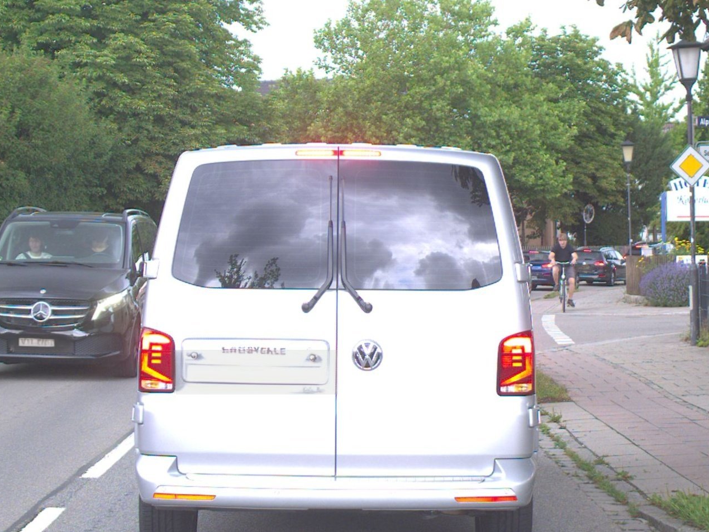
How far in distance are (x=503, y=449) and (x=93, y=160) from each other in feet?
142

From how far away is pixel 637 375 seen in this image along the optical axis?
808 inches

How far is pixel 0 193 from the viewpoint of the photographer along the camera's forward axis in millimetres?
42643

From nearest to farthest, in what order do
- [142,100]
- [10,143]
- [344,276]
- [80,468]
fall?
[344,276], [80,468], [10,143], [142,100]

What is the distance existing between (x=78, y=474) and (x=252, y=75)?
158ft

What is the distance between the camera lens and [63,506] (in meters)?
11.2

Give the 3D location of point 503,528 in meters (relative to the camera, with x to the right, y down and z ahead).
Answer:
(0.64, 1.13, 8.27)

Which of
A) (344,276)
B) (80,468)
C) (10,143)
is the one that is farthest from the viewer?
(10,143)

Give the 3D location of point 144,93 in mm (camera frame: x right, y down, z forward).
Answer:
(-5977, -4888, 54436)

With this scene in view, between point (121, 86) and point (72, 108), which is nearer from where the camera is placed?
point (72, 108)

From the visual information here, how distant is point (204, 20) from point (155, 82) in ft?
8.27

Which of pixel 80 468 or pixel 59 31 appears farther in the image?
pixel 59 31

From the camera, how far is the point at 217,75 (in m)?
55.9

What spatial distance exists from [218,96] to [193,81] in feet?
4.41

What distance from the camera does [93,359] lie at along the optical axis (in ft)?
69.8

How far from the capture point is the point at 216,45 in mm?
56788

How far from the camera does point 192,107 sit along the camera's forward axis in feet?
184

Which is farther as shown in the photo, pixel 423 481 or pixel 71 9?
pixel 71 9

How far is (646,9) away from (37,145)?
31.2m

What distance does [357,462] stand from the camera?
8271 mm

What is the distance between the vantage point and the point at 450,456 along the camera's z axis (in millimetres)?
8307

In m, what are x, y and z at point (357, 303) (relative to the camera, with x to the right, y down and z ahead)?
(0.01, 0.16, 8.31)

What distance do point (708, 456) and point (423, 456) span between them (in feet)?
18.7
